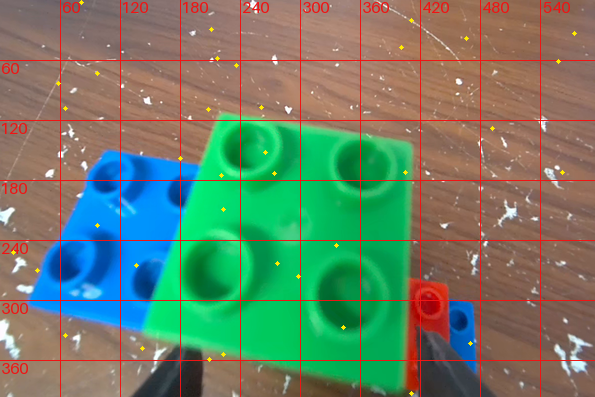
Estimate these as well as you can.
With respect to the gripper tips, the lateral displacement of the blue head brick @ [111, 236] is 3.8 cm to the left.
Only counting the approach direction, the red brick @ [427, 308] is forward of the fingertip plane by 1.8 cm.
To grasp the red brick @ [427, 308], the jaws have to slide right.
